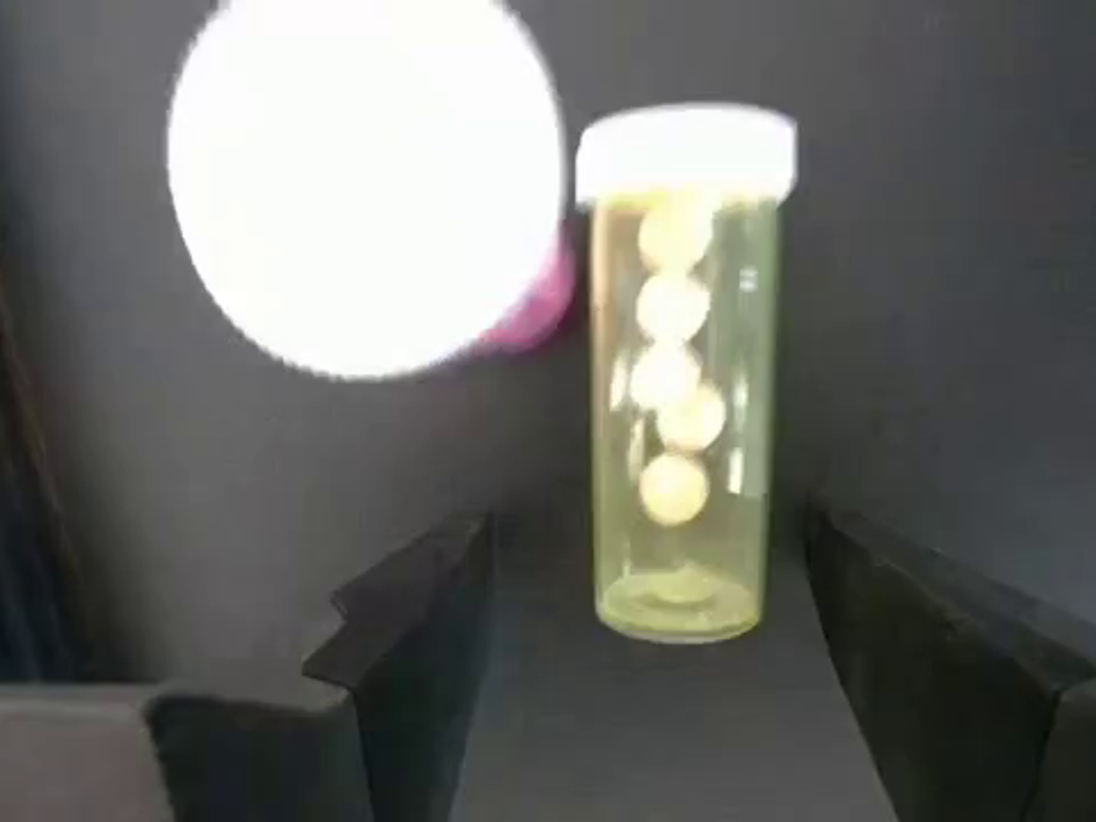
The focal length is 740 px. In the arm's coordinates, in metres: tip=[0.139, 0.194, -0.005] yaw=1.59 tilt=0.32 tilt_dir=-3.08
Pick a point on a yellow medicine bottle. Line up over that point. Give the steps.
Yellow medicine bottle: pixel (688, 375)
Where the gripper would land: (649, 546)
Offset right in the image ~ 0.003 m
Offset up in the image ~ 0.025 m
Image right, in the arm's axes = (cos(yaw), sin(yaw)) = (cos(1.59), sin(1.59)) = (-0.019, 1.000)
Image up, in the arm's axes = (-sin(yaw), cos(yaw)) = (-1.000, -0.019)
Move = offset right * image right + offset up * image up = 0.003 * (-0.019, 1.000) + 0.025 * (-1.000, -0.019) = (-0.025, 0.003) m
New position = tip + move = (0.139, 0.194) + (-0.025, 0.003) = (0.114, 0.197) m
Length of the move = sqrt((-0.025)**2 + 0.003**2) = 0.025 m
Lined up before moving (within 0.02 m)? 0.025 >= 0.02, so no
